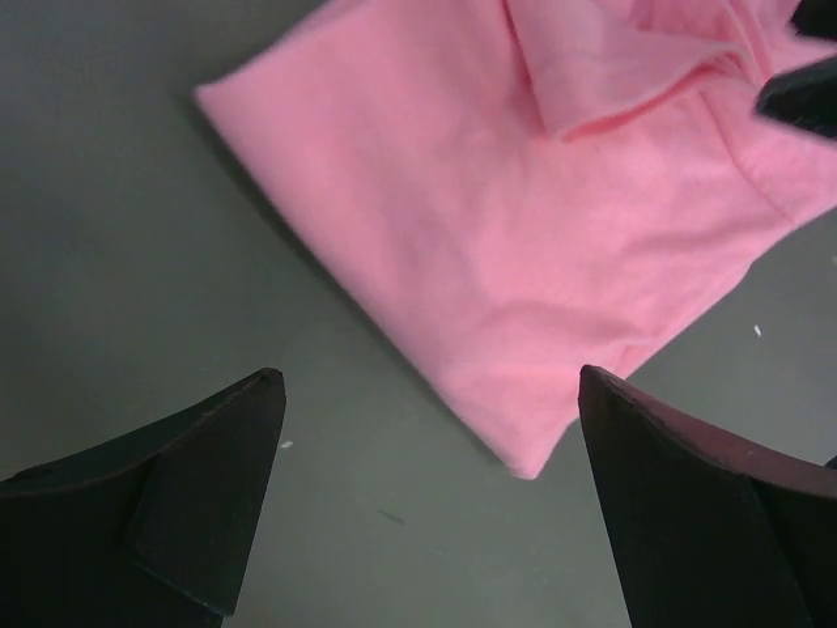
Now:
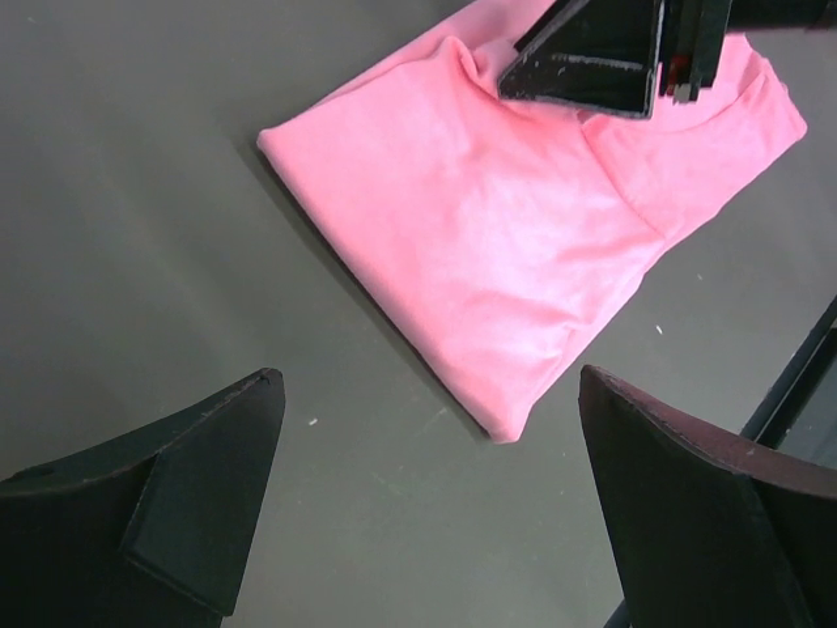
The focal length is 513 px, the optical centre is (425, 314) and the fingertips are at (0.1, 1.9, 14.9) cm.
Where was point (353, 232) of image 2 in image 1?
[336, 228]
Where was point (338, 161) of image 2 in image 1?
[312, 127]
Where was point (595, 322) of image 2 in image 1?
[664, 333]
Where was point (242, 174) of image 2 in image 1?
[182, 137]
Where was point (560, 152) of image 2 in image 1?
[655, 98]
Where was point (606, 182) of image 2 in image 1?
[716, 142]
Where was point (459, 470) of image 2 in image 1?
[463, 495]
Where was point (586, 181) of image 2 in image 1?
[687, 141]
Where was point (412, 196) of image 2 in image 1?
[419, 174]
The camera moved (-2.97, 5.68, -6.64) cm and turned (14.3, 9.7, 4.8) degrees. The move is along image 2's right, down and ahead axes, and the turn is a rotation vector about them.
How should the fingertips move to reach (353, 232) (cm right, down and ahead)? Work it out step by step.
Same point in image 1: (336, 228)
Lens distortion: small
With the camera's turn undone = (336, 228) rotated by (-14.3, -9.7, -4.8) degrees = (242, 368)
Disparity in y = 368 - 232 = 136 px
Pixels from centre = 368 - 314 = 54 px
Depth = (focal length * move down - pixels from centre * move ahead) / disparity = (513 * 5.68 - 54 * (-6.64)) / 136 = (2913.84 - (-358.56)) / 136 = 3272.4 / 136 = 24.1 cm
Right of the camera = (x - centre x) * depth / focal length = (353 - 425) * 24.1 / 513 = -3.4 cm
Down from the camera = (y - centre y) * depth / focal length = (232 - 314) * 24.1 / 513 = -3.9 cm
From the fingertips = (right, down, depth) - fingertips = (-3.4, -3.9, 24.1) - (0.1, 1.9, 14.9) = (-3.5, -5.8, 9.2) cm
Would the fingertips close on that exact spot? no
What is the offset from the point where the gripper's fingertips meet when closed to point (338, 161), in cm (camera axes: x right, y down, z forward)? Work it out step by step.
Same point in image 1: (312, 127)
Lens distortion: small
With the camera's turn undone = (312, 127) rotated by (-14.3, -9.7, -4.8) degrees = (215, 270)
Disparity in x = 215 - 338 = -123 px
Pixels from centre = 215 - 425 = -210 px
Depth = (focal length * move right - pixels from centre * move ahead) / disparity = (513 * (-2.97) - (-210) * (-6.64)) / (-123) = (-1523.61 - 1394.4) / (-123) = -2918.01 / (-123) = 23.7 cm
Right of the camera = (x - centre x) * depth / focal length = (338 - 425) * 23.7 / 513 = -4.0 cm
Down from the camera = (y - centre y) * depth / focal length = (161 - 314) * 23.7 / 513 = -7.1 cm
From the fingertips = (right, down, depth) - fingertips = (-4.0, -7.1, 23.7) - (0.1, 1.9, 14.9) = (-4.1, -9.0, 8.8) cm
Would the fingertips close on that exact spot? no
